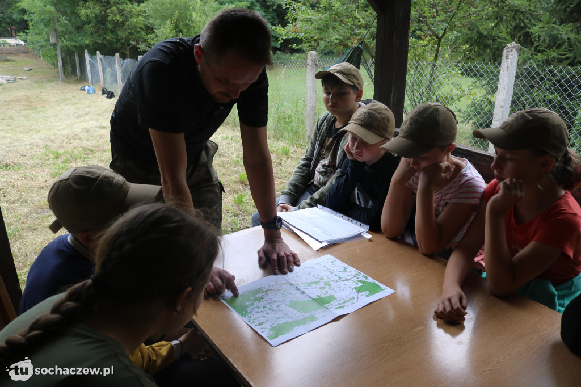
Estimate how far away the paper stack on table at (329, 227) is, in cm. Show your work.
Endpoints: (277, 212), (371, 236)
Physical size ≈ 41.1 cm
Size in the image = √((371 − 277)² + (236 − 212)²) = 97 px
Focal length ≈ 400 px
Distance = focal length × physical size / size in the image = 400 × 41.1 / 97 = 169.5 cm
